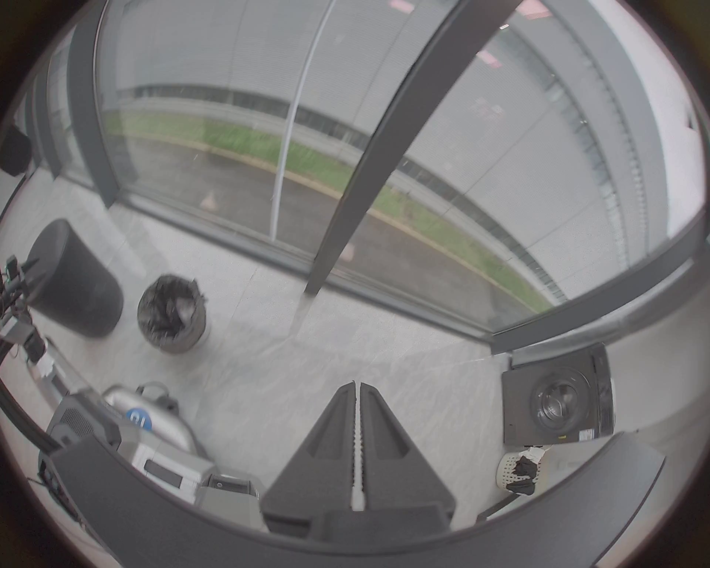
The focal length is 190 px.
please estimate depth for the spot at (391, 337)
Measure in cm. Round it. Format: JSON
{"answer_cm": 103}
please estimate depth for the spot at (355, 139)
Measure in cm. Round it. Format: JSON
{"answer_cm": 47}
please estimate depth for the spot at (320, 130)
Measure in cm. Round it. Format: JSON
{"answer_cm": 46}
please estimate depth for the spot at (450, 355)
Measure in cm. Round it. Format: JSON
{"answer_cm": 114}
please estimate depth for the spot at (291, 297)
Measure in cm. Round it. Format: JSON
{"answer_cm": 91}
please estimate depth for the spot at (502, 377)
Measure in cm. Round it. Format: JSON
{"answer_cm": 127}
